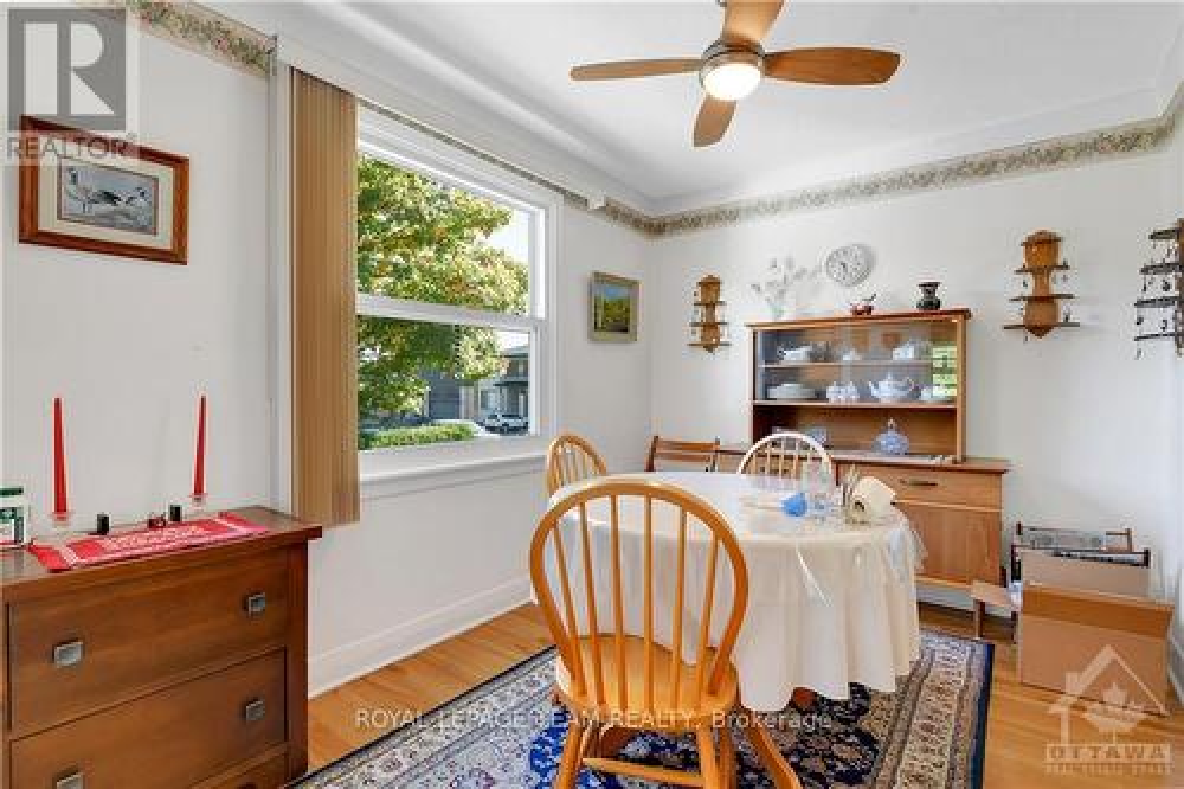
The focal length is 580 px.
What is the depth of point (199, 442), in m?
1.856
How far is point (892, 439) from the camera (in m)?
3.322
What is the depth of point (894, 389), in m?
3.359
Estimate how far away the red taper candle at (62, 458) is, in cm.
161.1
